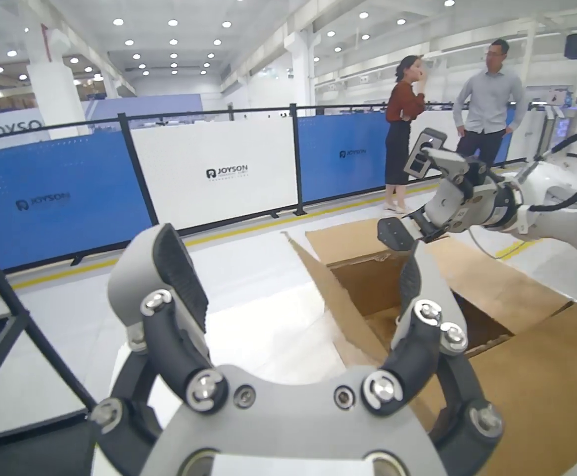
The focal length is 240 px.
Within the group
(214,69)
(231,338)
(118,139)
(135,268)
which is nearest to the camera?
(135,268)

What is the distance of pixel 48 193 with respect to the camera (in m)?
1.794

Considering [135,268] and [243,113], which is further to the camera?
[243,113]

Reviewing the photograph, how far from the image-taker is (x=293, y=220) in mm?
2617

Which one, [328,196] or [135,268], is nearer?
[135,268]

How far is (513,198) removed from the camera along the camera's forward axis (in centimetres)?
26.3

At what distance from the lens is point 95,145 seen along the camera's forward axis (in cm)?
180.6

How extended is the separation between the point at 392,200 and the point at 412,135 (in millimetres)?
1086

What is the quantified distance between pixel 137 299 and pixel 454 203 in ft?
1.010

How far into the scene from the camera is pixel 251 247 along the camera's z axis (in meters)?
2.184

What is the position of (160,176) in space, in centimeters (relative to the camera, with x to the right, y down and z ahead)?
(-113.7, -54.8, 208.1)

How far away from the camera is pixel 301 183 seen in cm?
269.6

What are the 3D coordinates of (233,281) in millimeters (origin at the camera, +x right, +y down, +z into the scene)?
(-400, 322, 1756)

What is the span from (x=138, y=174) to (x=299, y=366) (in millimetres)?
2188

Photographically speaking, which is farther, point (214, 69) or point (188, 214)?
point (214, 69)

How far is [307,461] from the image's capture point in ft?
0.154

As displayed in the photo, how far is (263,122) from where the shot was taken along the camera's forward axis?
2.264 metres

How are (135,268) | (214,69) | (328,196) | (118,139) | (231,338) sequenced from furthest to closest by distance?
1. (214,69)
2. (328,196)
3. (118,139)
4. (231,338)
5. (135,268)

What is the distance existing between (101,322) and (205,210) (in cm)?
125.6

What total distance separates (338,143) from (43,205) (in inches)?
110.33

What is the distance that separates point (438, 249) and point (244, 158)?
214.3 centimetres

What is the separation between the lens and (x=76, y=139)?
1742 millimetres

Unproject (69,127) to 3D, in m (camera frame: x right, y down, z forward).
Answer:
(-1.751, -0.878, 1.792)
